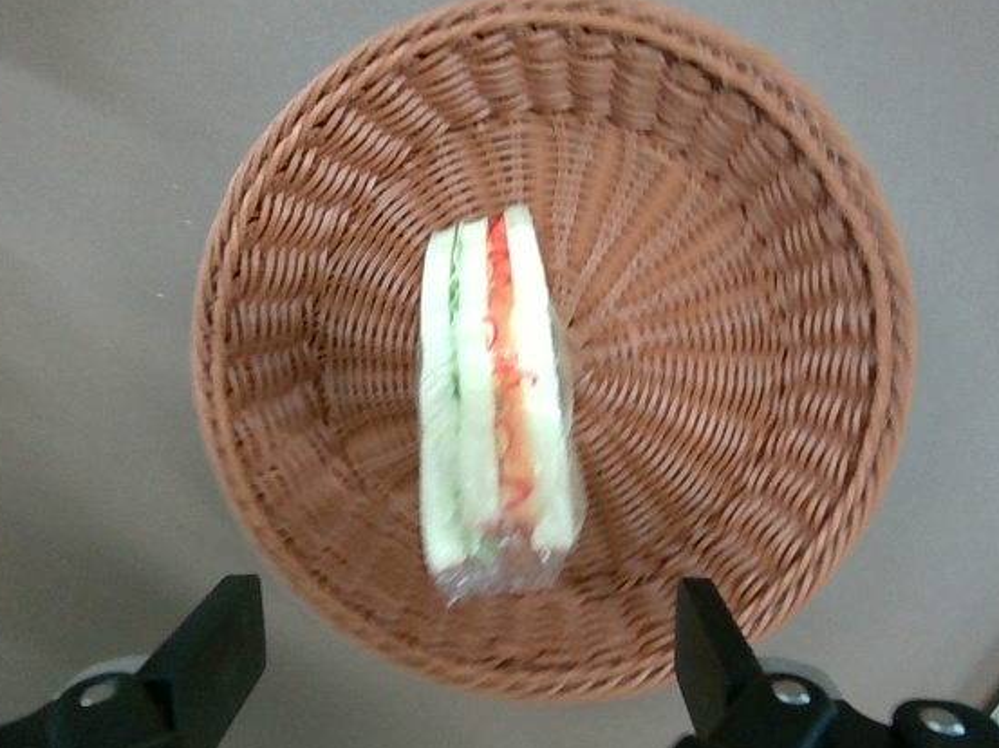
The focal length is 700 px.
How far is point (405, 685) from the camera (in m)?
0.367
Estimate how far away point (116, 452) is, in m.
0.353
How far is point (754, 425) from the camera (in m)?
0.324
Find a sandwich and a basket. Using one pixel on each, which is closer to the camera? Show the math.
Sandwich: at (495, 409), depth ≈ 22.5 cm
Basket: at (757, 280), depth ≈ 31.4 cm
Compare the depths: 22.5 < 31.4
Closer to the camera: sandwich
